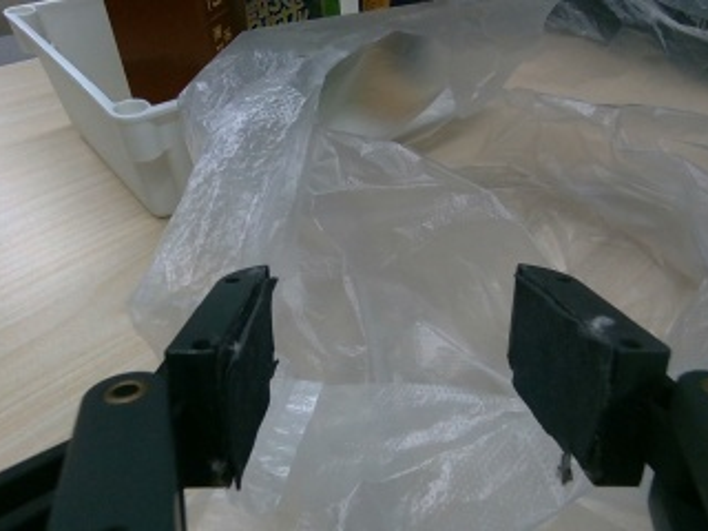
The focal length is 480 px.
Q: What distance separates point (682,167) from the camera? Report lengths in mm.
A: 247 mm.
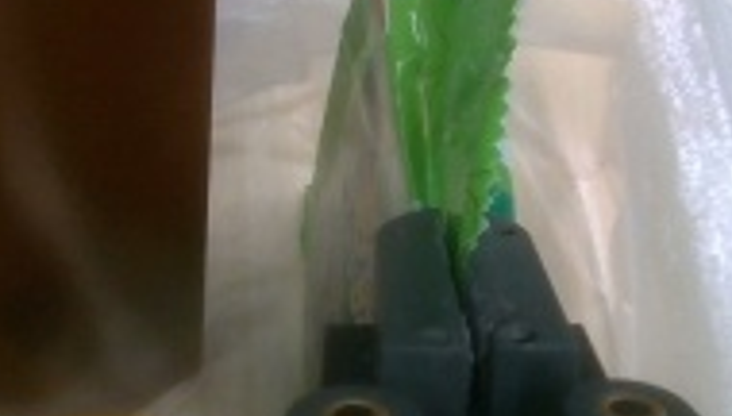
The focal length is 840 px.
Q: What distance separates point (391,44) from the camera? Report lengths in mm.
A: 129 mm.
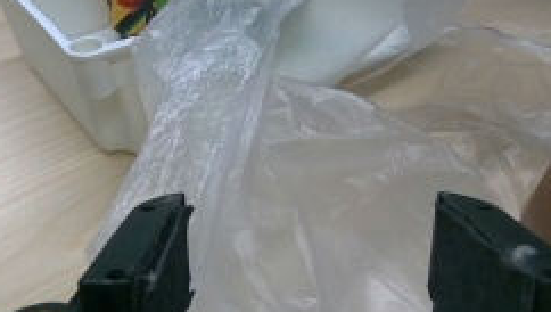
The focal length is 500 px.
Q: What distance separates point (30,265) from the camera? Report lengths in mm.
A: 236 mm.
